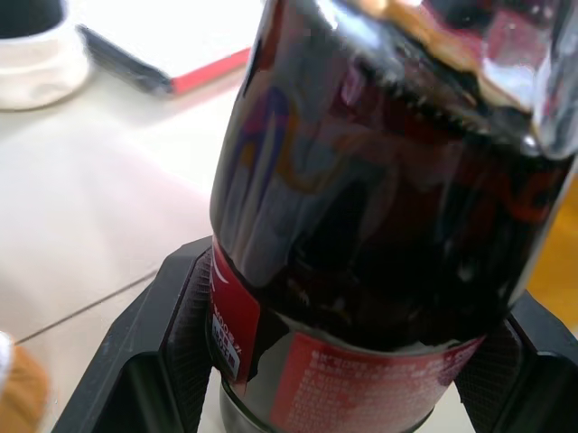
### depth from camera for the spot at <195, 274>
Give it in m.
0.07 m

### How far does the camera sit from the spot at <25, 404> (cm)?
12 cm

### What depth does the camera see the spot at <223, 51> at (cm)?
25 cm

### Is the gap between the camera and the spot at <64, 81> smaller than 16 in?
yes

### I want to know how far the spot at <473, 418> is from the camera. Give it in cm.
7 cm

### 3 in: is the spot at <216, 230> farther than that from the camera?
no

